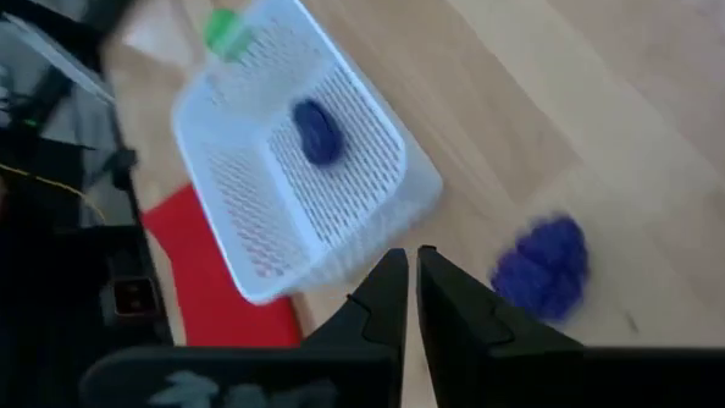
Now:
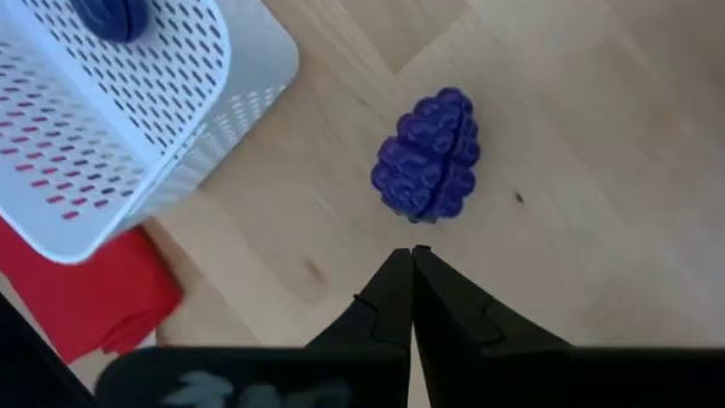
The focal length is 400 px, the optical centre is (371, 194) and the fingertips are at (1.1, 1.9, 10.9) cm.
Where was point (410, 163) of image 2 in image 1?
[525, 267]
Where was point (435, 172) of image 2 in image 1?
[547, 280]
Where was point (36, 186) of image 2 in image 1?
[248, 250]
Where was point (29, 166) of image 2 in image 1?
[246, 237]
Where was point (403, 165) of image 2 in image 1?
[519, 268]
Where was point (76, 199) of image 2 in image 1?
[267, 265]
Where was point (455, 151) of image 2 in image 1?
[566, 264]
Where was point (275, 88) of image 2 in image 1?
[421, 205]
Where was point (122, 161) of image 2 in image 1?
[297, 249]
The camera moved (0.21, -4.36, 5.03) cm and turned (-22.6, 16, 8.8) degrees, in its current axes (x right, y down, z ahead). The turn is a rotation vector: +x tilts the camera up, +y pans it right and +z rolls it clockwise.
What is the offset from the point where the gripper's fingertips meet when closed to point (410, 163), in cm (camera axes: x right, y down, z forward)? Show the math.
Same point in image 1: (525, 267)
Lens distortion: small
With the camera's turn undone = (525, 267) rotated by (22.6, -16, -8.8) degrees = (404, 92)
Parallax in y = 92 - 163 = -71 px
Pixels from centre = 92 - 194 = -102 px
Depth = (focal length * move down - pixels from centre * move ahead) / parallax = (400 * (-4.36) - (-102) * 5.03) / (-71) = (-1744 - (-513.06)) / (-71) = -1230.94 / (-71) = 17.3 cm
Right of the camera = (x - centre x) * depth / focal length = (410 - 371) * 17.3 / 400 = 1.7 cm
Down from the camera = (y - centre y) * depth / focal length = (163 - 194) * 17.3 / 400 = -1.3 cm
From the fingertips = (right, down, depth) - fingertips = (1.7, -1.3, 17.3) - (1.1, 1.9, 10.9) = (0.6, -3.2, 6.4) cm
Would closing now pinch that exact spot? no
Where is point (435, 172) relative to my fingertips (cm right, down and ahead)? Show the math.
Same point in image 1: (547, 280)
Lens distortion: small
With the camera's turn undone = (547, 280) rotated by (22.6, -16, -8.8) degrees = (423, 101)
Parallax in y = 101 - 172 = -71 px
Pixels from centre = 101 - 194 = -93 px
Depth = (focal length * move down - pixels from centre * move ahead) / parallax = (400 * (-4.36) - (-93) * 5.03) / (-71) = (-1744 - (-467.79)) / (-71) = -1276.21 / (-71) = 18.0 cm
Right of the camera = (x - centre x) * depth / focal length = (435 - 371) * 18.0 / 400 = 2.9 cm
Down from the camera = (y - centre y) * depth / focal length = (172 - 194) * 18.0 / 400 = -1.0 cm
From the fingertips = (right, down, depth) - fingertips = (2.9, -1.0, 18.0) - (1.1, 1.9, 10.9) = (1.8, -2.9, 7.1) cm
Would closing now pinch that exact spot? no
